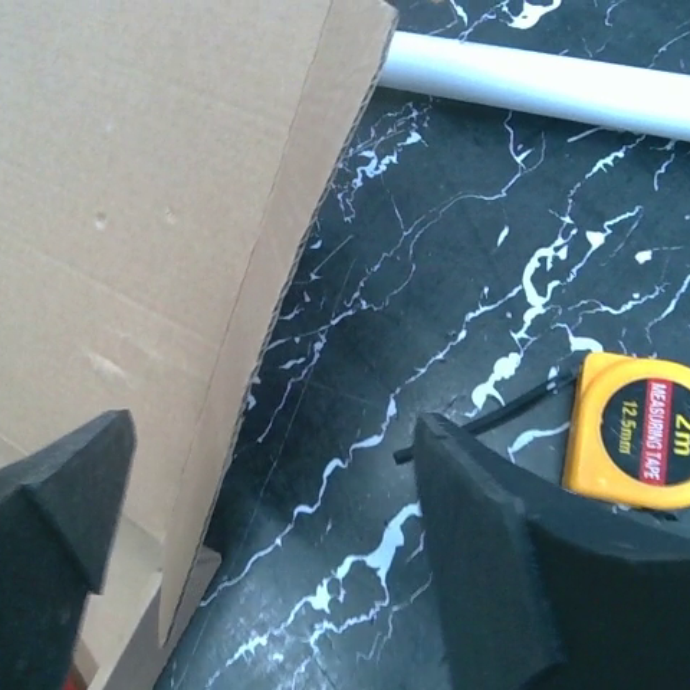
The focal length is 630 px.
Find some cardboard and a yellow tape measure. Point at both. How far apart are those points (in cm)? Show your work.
Cardboard: at (15, 187), depth ≈ 20.4 cm
Yellow tape measure: at (653, 449), depth ≈ 22.8 cm
Offset in the image plane ≈ 24.1 cm
Depth offset = 22.8 - 20.4 = 2.4 cm
Distance = √(offset in the image plane² + depth offset²) = √(24.1² + 2.4²) = 24.2 cm
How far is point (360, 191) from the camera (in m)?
0.30
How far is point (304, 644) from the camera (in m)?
0.25
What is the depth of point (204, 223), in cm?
17.7
